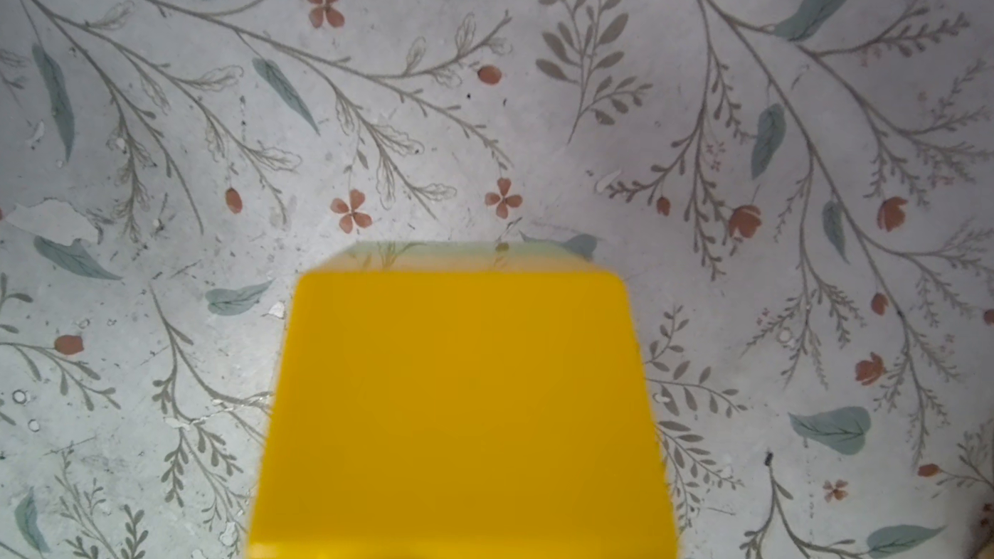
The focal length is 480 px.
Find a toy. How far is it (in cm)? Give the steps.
Position in the image: (398, 546)
Endpoints: (258, 497), (667, 497)
Span in pixels = 667 − 258 = 409 px
Physical span ≈ 5.1 cm
Distance = focal length × physical span ÷ span in pixels = 480 × 5.1 ÷ 409 = 6.0 cm
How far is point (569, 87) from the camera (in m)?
0.164
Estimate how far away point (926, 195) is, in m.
0.172
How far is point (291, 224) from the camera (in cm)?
17.4
